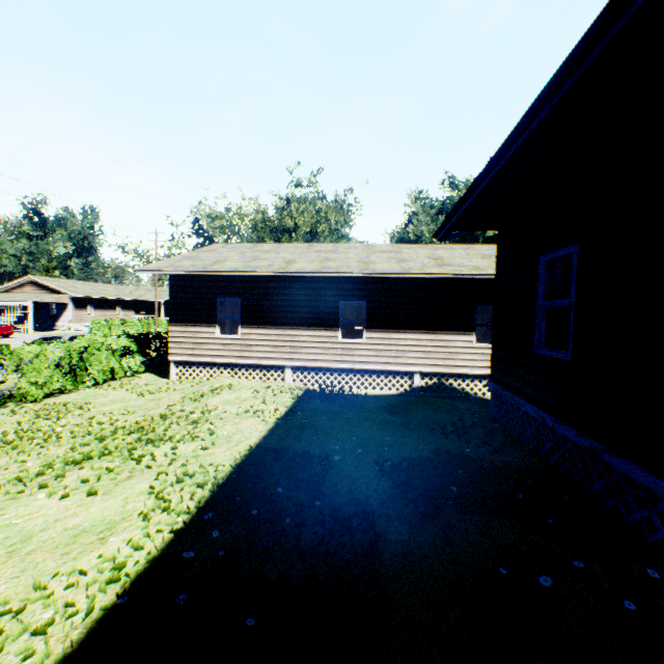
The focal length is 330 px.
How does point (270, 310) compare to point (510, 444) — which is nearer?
point (510, 444)

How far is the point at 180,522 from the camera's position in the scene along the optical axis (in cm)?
350

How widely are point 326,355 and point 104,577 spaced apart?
1051 cm

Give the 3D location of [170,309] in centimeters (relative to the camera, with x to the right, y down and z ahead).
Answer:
(-667, -92, 1373)

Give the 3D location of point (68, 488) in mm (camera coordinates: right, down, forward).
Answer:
(-3271, 1942, 4129)

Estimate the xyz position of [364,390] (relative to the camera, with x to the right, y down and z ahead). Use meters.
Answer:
(1.28, 2.29, 12.98)

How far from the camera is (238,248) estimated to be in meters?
17.1

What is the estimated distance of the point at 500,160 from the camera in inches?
158

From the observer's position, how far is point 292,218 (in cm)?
3147

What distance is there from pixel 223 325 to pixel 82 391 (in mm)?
7559

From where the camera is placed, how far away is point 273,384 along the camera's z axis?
34.1 ft

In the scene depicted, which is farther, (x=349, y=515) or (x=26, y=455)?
(x=26, y=455)

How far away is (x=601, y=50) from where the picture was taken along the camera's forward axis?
7.43 ft

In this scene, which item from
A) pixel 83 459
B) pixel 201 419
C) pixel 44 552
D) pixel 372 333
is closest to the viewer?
pixel 44 552

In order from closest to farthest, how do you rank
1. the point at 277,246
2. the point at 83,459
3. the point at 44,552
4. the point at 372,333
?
the point at 44,552 → the point at 83,459 → the point at 372,333 → the point at 277,246

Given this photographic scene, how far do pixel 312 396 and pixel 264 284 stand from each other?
609 centimetres

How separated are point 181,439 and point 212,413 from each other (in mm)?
1674

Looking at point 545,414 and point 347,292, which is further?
point 347,292

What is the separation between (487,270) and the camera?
1139cm

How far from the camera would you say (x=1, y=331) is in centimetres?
2984

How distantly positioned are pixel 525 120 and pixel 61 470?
7006 millimetres

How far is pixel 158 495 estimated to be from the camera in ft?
13.0

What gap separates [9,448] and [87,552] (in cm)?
512
